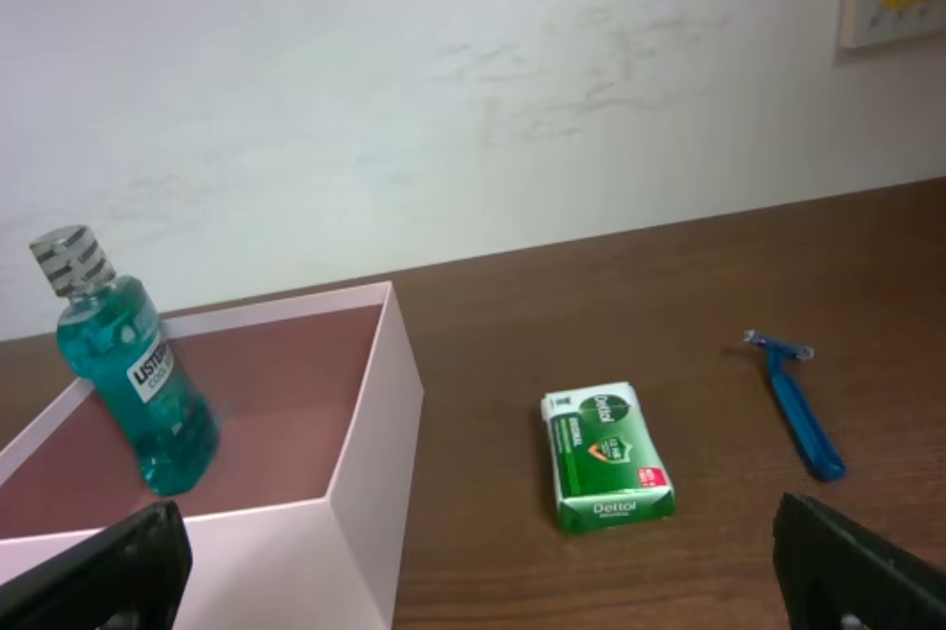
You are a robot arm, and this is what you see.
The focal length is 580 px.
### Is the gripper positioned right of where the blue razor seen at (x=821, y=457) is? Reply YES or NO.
NO

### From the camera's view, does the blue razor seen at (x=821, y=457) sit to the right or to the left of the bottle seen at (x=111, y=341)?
right

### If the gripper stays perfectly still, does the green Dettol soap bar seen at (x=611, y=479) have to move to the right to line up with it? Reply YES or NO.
NO

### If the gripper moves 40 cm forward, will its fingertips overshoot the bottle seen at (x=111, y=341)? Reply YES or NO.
YES

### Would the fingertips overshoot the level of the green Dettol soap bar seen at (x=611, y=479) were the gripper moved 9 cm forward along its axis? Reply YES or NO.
NO

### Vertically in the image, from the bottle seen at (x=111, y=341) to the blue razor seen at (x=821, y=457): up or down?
down

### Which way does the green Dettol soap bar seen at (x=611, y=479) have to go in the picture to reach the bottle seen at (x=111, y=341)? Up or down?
up

